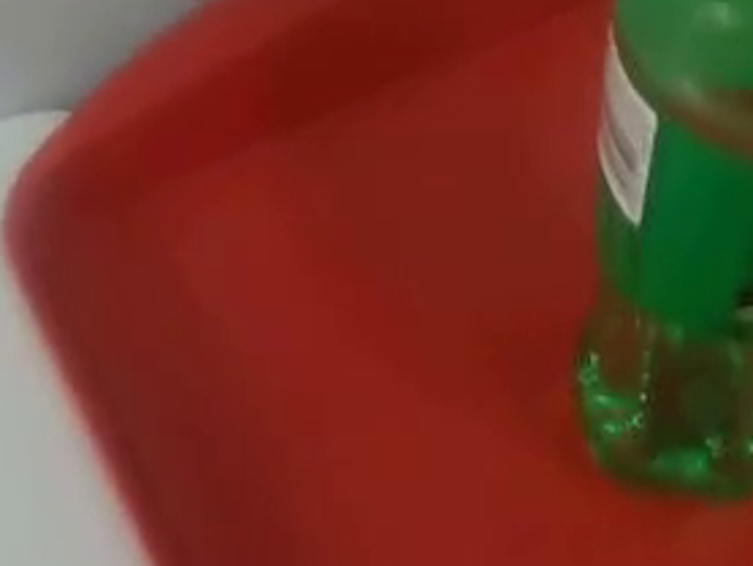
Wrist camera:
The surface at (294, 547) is 0.0 inches above the table.
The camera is 15.2 inches above the table.
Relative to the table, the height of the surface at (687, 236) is 5.1 inches.
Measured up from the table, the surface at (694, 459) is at 1.1 inches.
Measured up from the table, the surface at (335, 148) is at 0.0 inches.
